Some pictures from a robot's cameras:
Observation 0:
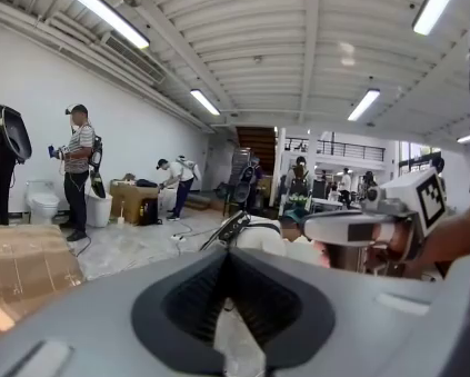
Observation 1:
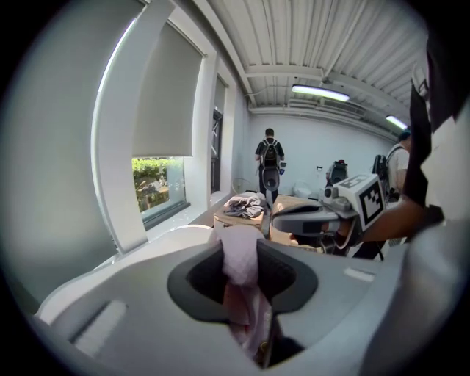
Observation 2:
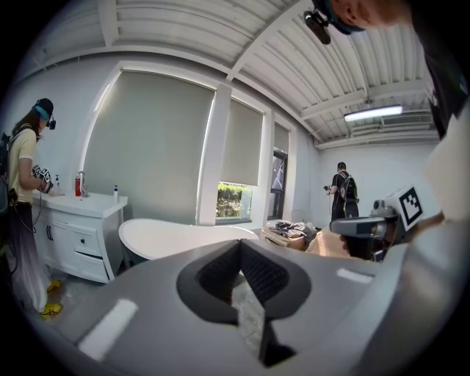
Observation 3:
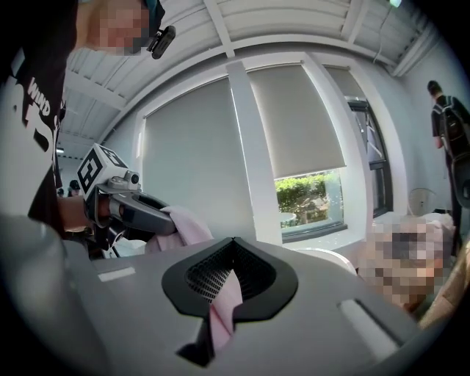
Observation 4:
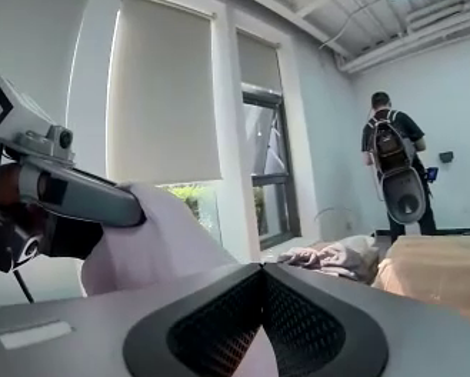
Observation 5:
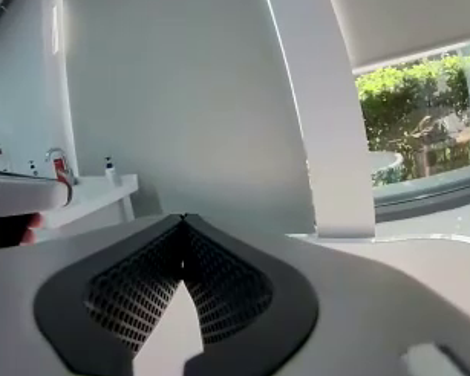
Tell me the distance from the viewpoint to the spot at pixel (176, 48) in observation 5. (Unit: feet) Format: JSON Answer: {"answer_ft": 3.1}
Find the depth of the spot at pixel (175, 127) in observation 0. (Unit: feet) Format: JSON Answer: {"answer_ft": 13.6}
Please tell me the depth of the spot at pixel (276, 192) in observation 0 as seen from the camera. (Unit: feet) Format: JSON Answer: {"answer_ft": 15.4}
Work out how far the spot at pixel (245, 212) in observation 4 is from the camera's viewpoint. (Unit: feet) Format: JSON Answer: {"answer_ft": 4.8}
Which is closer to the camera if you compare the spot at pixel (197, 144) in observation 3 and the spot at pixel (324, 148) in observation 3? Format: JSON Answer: {"answer": "spot at pixel (324, 148) in observation 3"}
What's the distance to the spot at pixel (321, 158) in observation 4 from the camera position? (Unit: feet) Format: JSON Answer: {"answer_ft": 6.7}
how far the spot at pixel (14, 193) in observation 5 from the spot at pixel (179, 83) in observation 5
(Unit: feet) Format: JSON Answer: {"answer_ft": 3.4}
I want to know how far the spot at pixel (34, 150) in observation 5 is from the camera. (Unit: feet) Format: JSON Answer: {"answer_ft": 4.7}
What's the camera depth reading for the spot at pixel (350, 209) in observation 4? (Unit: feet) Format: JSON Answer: {"answer_ft": 7.6}
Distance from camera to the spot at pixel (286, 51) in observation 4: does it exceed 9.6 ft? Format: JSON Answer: {"answer": false}
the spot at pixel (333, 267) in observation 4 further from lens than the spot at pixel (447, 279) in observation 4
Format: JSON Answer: {"answer": true}
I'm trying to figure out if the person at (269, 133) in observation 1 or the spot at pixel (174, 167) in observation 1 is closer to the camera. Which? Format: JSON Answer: {"answer": "spot at pixel (174, 167) in observation 1"}
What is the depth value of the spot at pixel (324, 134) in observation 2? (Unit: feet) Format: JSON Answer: {"answer_ft": 8.3}
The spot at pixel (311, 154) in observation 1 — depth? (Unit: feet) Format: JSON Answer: {"answer_ft": 9.1}
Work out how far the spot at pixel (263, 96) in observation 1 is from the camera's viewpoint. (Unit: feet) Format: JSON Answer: {"answer_ft": 7.9}
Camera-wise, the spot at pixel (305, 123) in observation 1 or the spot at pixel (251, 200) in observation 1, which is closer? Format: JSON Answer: {"answer": "spot at pixel (251, 200) in observation 1"}
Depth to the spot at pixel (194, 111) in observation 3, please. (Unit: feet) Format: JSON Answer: {"answer_ft": 3.9}
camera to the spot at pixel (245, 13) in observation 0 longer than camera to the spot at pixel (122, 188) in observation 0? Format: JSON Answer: {"answer": false}
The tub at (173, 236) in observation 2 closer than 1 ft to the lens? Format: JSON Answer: {"answer": false}
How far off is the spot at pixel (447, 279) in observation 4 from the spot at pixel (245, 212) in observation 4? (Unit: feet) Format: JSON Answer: {"answer_ft": 3.8}
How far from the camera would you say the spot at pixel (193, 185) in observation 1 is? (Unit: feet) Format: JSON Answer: {"answer_ft": 4.4}
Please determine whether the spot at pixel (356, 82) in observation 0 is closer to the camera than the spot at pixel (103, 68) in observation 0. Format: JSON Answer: {"answer": false}
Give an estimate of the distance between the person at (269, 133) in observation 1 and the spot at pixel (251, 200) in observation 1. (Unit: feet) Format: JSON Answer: {"answer_ft": 5.0}
